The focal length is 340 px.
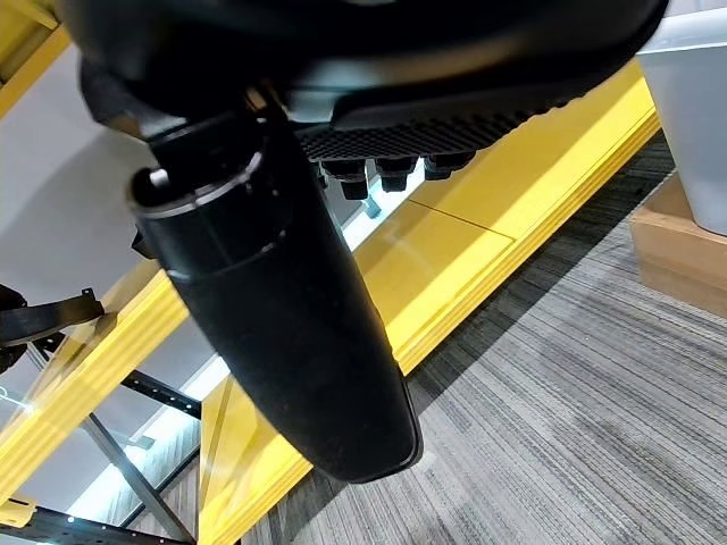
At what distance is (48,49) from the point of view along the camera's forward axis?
0.513m

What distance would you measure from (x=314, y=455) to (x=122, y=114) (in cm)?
8.6

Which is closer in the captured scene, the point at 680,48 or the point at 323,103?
the point at 323,103

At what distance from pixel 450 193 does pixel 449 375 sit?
0.460 metres

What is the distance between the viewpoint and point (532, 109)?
65 millimetres

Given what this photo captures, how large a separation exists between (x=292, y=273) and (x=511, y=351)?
30.10 inches

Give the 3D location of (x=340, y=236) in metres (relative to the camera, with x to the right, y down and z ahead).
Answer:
(-0.005, -0.010, 0.078)

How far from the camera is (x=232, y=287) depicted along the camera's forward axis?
6.6 cm

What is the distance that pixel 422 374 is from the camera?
847 mm

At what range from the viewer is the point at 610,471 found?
521 millimetres

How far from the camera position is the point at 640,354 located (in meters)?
0.587

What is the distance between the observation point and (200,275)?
65mm

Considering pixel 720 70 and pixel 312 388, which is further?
pixel 720 70

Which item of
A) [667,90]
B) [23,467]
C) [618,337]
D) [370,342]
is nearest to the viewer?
[370,342]

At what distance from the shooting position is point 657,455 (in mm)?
498

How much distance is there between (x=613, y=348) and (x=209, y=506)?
87.0 cm

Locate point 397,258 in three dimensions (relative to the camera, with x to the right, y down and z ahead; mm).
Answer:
(91, -57, 875)

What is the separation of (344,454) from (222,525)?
78.8 cm

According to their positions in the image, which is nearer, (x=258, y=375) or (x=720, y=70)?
(x=258, y=375)

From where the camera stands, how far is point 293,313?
70 millimetres

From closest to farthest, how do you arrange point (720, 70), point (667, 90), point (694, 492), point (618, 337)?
point (720, 70), point (667, 90), point (694, 492), point (618, 337)

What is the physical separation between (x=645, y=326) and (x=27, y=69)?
1.084 meters

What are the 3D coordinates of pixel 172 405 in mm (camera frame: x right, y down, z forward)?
(-540, 359, 988)
